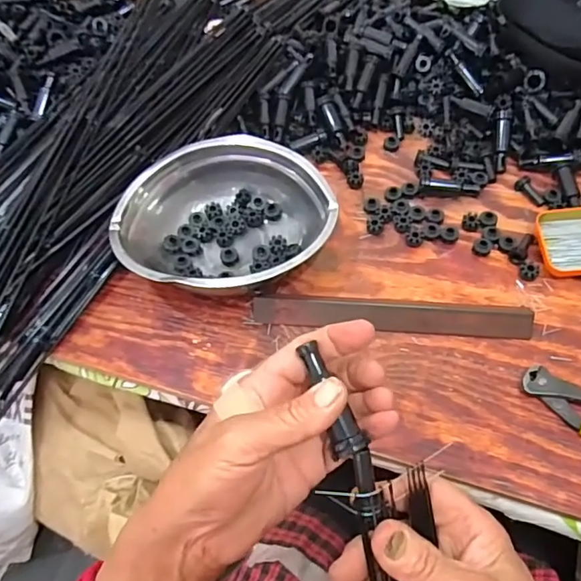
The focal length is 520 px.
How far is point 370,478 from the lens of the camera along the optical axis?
0.283 m

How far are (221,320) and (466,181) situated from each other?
0.312 m

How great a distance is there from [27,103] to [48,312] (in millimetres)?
338

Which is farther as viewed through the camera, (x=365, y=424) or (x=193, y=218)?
(x=193, y=218)

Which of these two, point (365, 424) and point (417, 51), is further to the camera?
point (417, 51)

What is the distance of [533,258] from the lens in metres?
0.516

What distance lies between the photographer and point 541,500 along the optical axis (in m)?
0.403

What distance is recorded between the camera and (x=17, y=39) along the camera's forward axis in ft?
2.523

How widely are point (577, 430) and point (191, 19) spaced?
0.635 meters

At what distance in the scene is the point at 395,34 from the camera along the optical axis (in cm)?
68.3

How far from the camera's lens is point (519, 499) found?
410mm

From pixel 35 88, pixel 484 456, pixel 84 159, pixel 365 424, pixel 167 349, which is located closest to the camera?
pixel 365 424

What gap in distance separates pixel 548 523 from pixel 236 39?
0.639m

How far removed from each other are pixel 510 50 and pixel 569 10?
77 mm

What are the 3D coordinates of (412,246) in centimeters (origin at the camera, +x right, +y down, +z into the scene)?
(13.2, -4.6, 55.0)

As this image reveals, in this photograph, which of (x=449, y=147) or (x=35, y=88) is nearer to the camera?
(x=449, y=147)

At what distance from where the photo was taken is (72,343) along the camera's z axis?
53.9 centimetres

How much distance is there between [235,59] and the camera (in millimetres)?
663

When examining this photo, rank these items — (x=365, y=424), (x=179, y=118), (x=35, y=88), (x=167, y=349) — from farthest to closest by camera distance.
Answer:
(x=35, y=88) → (x=179, y=118) → (x=167, y=349) → (x=365, y=424)

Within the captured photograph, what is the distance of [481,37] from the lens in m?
0.665

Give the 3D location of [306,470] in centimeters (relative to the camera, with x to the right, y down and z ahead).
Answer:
(1.0, 10.5, 30.1)

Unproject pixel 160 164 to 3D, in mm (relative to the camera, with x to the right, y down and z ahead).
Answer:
(-134, -131, 571)

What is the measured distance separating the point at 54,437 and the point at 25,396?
0.289ft
